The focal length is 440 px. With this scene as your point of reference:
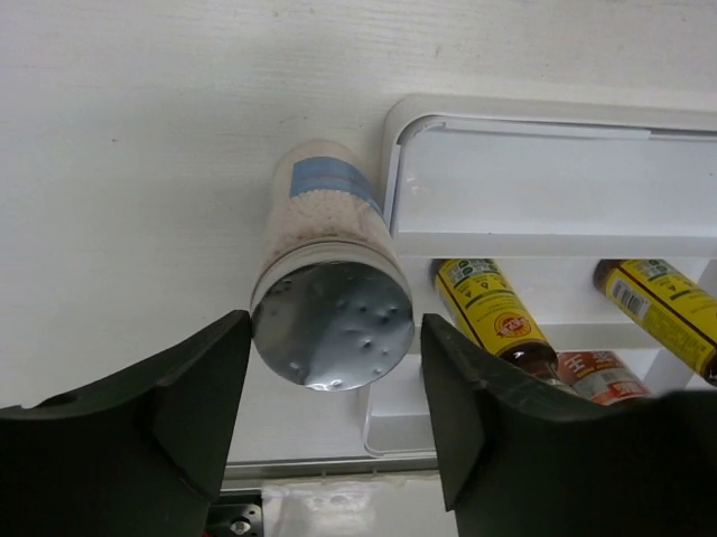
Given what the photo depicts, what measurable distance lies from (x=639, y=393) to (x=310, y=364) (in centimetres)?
27.3

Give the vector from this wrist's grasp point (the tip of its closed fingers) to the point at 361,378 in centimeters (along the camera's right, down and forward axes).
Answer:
(1.0, 2.3, 1.4)

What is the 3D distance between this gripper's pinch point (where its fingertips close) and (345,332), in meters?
0.006

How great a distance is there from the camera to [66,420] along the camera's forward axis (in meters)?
0.057

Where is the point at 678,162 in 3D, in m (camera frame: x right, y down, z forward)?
(0.218, -0.073, 0.289)

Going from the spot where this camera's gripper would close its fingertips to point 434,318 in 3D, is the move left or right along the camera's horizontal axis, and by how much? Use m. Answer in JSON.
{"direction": "right", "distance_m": 0.032}

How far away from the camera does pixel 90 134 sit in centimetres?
25.1

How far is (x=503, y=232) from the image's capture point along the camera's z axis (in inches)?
11.91

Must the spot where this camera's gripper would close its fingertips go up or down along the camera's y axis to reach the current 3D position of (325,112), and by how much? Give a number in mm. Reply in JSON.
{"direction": "up", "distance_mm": 111}

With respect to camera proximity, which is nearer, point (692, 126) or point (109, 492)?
point (109, 492)

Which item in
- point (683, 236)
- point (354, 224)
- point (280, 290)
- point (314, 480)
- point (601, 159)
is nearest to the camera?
point (280, 290)

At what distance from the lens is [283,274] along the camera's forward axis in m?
0.145

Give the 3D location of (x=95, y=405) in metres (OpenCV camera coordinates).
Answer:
(-0.041, 0.022, 0.070)

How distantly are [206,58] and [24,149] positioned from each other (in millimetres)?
120

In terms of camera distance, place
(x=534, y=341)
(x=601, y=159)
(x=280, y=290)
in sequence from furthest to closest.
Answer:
(x=601, y=159), (x=534, y=341), (x=280, y=290)

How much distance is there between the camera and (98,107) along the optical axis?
0.801 ft

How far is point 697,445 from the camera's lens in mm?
34

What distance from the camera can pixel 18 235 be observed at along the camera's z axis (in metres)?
0.278

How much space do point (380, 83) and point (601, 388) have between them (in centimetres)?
26.5

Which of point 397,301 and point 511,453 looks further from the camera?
point 397,301

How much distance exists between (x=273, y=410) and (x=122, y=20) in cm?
29.7

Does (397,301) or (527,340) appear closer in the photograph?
(397,301)

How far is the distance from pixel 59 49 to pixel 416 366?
0.312 metres

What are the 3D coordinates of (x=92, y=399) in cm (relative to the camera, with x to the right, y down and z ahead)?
(-4.4, 2.2, 7.4)

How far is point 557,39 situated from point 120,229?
0.947 ft

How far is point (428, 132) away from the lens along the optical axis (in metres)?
0.259

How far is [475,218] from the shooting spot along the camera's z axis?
294 mm
